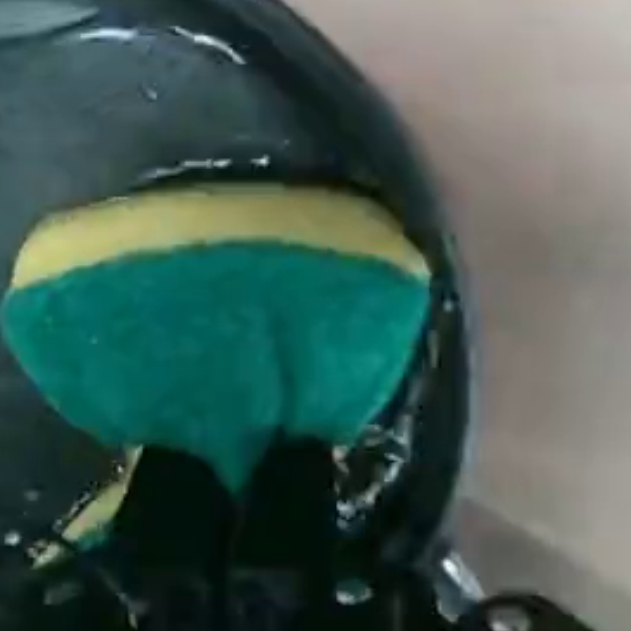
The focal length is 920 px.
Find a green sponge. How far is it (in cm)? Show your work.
Position in the image: (207, 321)
Endpoints: (167, 446), (258, 184)
Size in the image = √((258 − 167)² + (446 − 184)²) = 277 px
Physical size ≈ 4.4 cm
Depth = focal length × physical size / size in the image = 920 × 4.4 / 277 = 14.6 cm
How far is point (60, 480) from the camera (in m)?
0.190
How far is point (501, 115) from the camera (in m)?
0.167
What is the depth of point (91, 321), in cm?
14.0
